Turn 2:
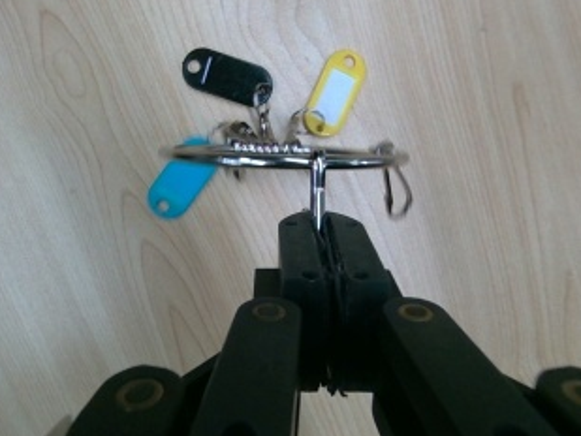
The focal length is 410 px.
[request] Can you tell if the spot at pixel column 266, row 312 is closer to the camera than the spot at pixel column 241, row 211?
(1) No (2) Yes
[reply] (2)
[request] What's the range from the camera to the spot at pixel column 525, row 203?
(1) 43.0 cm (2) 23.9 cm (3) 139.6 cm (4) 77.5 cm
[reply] (2)
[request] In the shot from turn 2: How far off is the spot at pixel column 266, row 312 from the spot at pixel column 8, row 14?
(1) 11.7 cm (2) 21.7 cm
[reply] (2)
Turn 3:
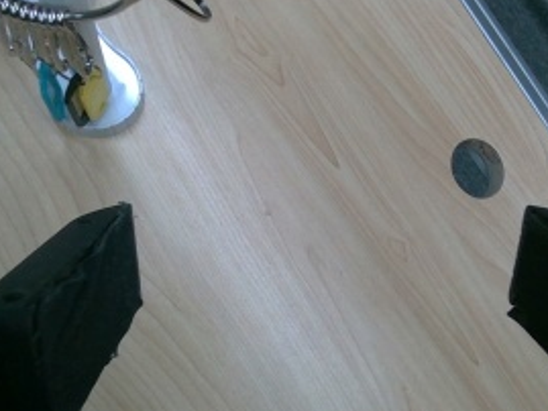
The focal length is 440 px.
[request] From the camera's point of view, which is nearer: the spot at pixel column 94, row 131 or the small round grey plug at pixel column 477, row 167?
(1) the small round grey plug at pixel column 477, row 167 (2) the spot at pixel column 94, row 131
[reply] (2)
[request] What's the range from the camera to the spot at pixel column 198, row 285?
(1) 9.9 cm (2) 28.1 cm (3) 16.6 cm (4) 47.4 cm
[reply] (2)
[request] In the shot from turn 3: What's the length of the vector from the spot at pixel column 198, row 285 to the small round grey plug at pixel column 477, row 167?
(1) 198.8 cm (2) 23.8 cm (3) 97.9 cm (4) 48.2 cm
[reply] (2)
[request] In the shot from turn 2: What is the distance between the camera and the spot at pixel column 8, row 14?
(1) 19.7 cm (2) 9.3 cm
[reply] (1)
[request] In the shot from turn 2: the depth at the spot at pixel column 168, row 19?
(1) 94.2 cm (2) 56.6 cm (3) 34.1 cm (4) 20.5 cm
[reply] (4)
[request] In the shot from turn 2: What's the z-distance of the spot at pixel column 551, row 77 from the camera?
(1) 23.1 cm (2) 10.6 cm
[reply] (1)
